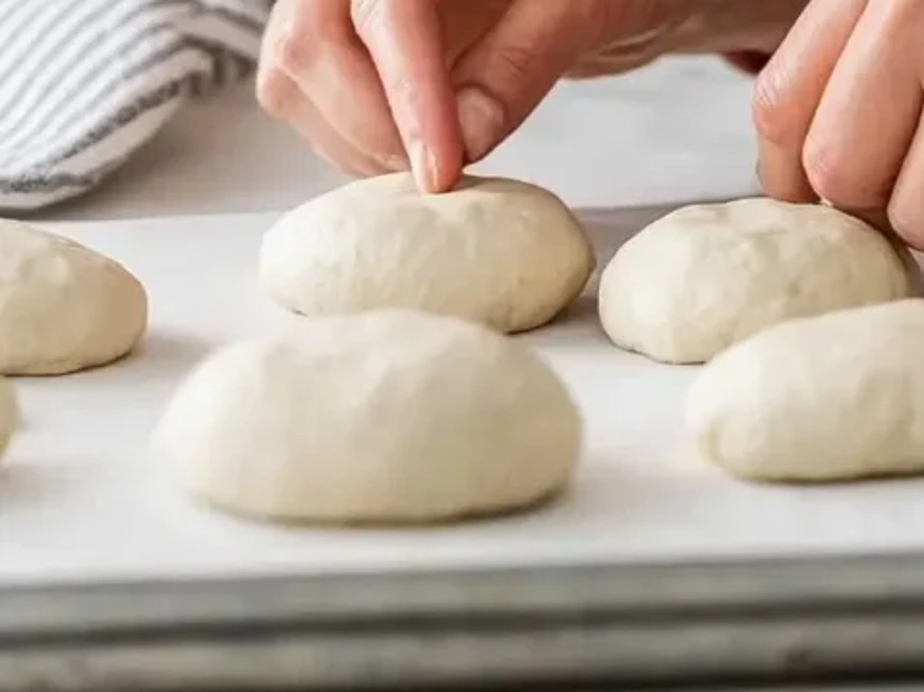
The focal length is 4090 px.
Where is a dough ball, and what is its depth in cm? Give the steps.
Location: (370, 424)
Opposite edges: (157, 428), (577, 418)
Apparent size = sqrt((577 - 157)^2 + (428 - 418)^2) = 420 px
True size: about 9.5 cm
Depth = focal length * true size / apparent size = 4090 * 9.5 / 420 = 92.5 cm
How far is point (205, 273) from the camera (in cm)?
111.5
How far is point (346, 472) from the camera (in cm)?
91.6
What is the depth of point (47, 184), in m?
1.173
